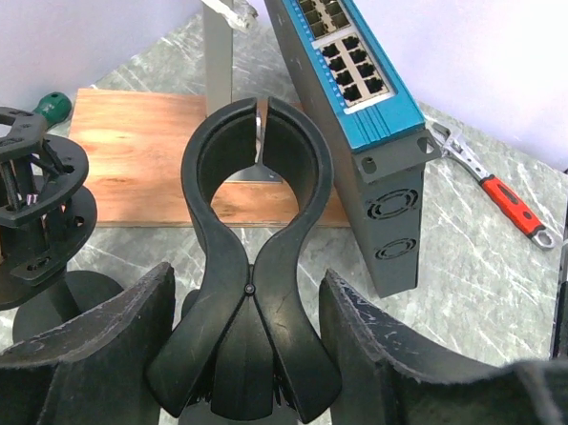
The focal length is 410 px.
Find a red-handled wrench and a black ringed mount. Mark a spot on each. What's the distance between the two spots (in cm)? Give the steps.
Red-handled wrench: pixel (446, 133), depth: about 66.3 cm
Black ringed mount: pixel (243, 349), depth: about 10.9 cm
Difference in the image plane: about 34.6 cm
Depth difference = 66.3 - 10.9 = 55.4 cm
Distance = sqrt(difference in the image plane^2 + depth difference^2) = sqrt(34.6^2 + 55.4^2) = 65.3 cm
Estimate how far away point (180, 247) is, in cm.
47.8
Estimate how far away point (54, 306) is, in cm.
36.2
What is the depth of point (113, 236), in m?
0.470
